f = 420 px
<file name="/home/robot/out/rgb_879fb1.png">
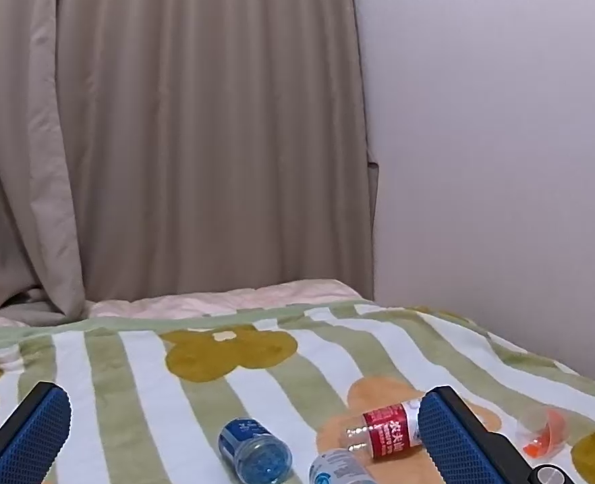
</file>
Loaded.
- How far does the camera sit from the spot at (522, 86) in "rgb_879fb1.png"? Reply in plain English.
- Around 83.4 cm.
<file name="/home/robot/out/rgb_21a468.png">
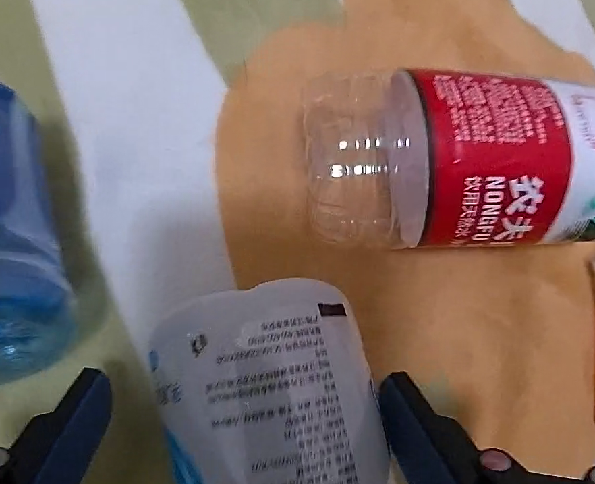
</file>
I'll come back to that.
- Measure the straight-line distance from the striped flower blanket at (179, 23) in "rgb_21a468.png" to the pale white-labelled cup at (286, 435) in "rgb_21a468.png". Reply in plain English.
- That's roughly 16.2 cm.
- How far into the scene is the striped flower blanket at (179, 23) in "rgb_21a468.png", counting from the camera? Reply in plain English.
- Approximately 15.8 cm.
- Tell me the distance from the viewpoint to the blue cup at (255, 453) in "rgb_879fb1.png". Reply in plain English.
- The camera is 42.1 cm from the blue cup at (255, 453) in "rgb_879fb1.png".
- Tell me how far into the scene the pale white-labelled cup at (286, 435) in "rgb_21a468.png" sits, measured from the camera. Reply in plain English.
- The pale white-labelled cup at (286, 435) in "rgb_21a468.png" sits about 8.4 cm away.
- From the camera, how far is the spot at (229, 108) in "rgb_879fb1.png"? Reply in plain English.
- About 119.2 cm from the camera.
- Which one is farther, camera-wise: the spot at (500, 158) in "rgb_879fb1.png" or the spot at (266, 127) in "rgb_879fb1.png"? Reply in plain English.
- the spot at (266, 127) in "rgb_879fb1.png"
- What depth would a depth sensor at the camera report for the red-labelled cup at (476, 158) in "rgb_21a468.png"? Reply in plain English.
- Looks like 11.4 cm.
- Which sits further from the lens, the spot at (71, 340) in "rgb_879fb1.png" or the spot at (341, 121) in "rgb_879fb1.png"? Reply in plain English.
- That would be the spot at (341, 121) in "rgb_879fb1.png".
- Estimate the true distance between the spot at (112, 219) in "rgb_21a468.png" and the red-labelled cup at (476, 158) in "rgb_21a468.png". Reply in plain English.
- About 12.1 cm, straight-line.
